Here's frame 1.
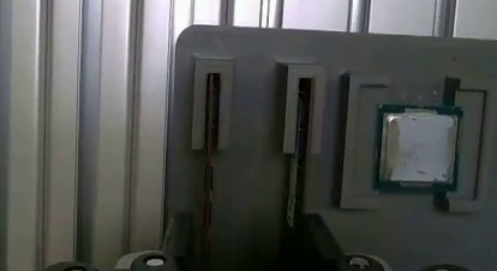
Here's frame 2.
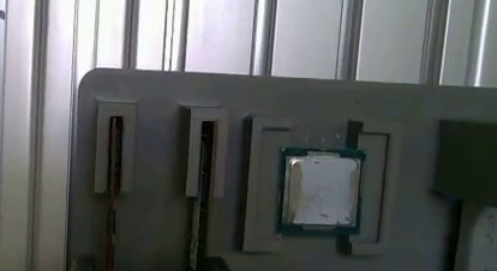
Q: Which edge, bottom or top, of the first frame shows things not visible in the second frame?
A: bottom
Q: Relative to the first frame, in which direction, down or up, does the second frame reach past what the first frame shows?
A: up
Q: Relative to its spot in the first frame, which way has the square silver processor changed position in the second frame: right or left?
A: left
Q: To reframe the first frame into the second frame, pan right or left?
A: right
